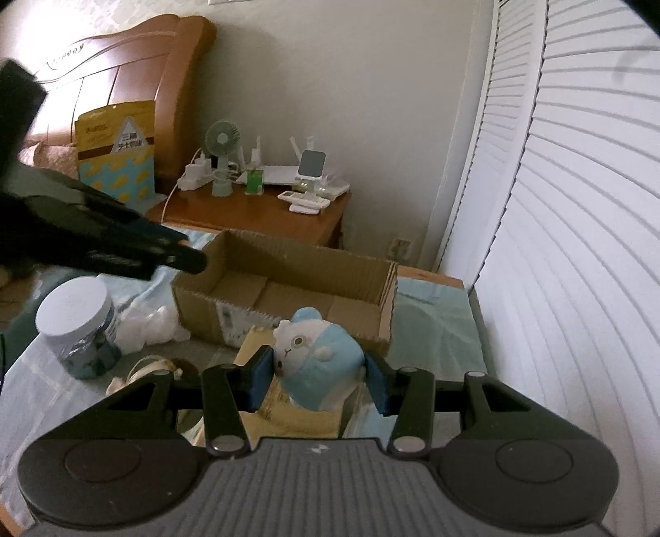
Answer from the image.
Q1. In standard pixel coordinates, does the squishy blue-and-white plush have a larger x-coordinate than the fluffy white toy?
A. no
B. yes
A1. B. yes

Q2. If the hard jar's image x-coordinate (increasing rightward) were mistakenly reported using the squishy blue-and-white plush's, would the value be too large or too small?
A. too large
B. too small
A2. A. too large

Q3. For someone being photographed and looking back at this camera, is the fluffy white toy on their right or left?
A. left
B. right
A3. B. right

